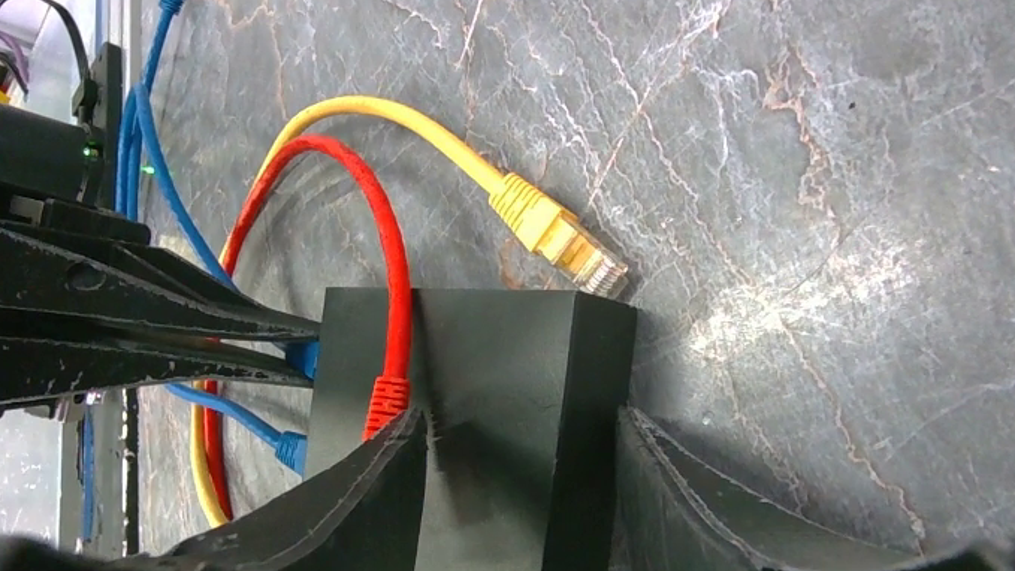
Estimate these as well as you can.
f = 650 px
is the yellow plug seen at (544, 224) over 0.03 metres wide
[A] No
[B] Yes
A

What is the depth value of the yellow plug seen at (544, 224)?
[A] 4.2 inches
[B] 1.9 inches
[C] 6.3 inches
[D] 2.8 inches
C

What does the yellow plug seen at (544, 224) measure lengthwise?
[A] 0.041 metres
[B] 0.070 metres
A

